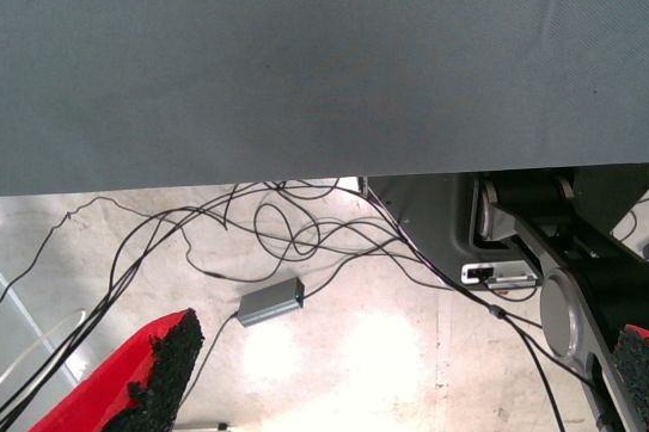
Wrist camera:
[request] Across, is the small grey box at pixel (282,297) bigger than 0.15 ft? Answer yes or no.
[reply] Yes
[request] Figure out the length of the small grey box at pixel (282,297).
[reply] close to 0.7 ft
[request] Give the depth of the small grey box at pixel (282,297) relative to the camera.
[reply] Depth: 4.7 ft.
